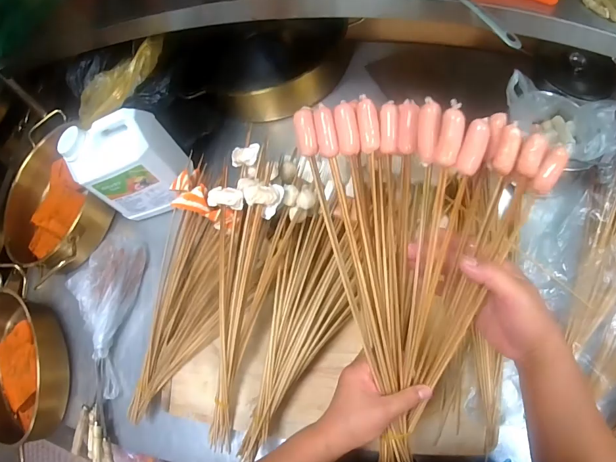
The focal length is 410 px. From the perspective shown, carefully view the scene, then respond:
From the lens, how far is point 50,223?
2.222 ft

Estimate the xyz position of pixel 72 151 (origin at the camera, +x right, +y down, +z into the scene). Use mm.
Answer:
(-353, -123, 519)

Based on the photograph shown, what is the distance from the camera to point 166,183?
621 mm

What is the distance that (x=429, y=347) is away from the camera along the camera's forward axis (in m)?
0.363

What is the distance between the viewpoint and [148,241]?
26.98 inches

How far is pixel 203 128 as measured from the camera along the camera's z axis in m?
0.669

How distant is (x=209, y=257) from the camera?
0.569 m

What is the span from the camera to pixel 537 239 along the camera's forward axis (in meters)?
0.522

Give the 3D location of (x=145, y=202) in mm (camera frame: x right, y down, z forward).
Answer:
(-274, -52, 640)

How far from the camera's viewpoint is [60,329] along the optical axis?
2.160ft

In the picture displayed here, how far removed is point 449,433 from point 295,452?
230 mm

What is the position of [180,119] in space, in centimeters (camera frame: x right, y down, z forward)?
(-21.9, -18.6, 63.8)

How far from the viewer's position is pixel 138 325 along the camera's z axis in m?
0.650
